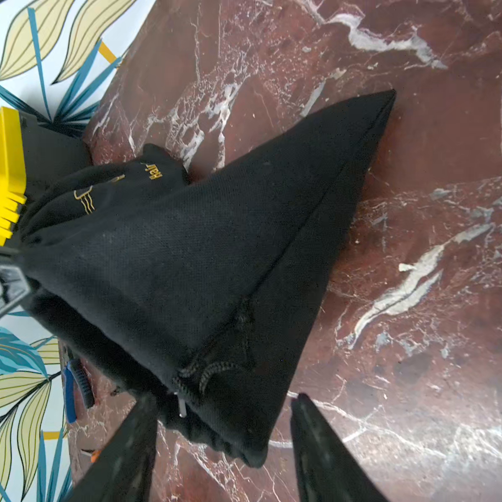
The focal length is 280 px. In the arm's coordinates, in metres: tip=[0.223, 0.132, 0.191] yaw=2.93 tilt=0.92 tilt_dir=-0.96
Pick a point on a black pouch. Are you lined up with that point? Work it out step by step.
Black pouch: at (196, 260)
Where the gripper would land if lowered vertically: (379, 335)
Gap right in the image ≈ -0.032 m
Gap up in the image ≈ 0.048 m
Image right, in the arm's axes = (cos(yaw), sin(yaw)) = (cos(2.93), sin(2.93)) = (-0.978, 0.210)
Image up, in the arm's axes = (-sin(yaw), cos(yaw)) = (-0.210, -0.978)
Move = gap right * image right + gap up * image up = -0.032 * (-0.978, 0.210) + 0.048 * (-0.210, -0.978) = (0.021, -0.054) m
Goal = tip + move = (0.223, 0.132) + (0.021, -0.054) = (0.244, 0.078) m
Distance to move = sqrt(0.021^2 + (-0.054)^2) = 0.058 m
Lined up (within 0.02 m)? 0.058 >= 0.02, so no
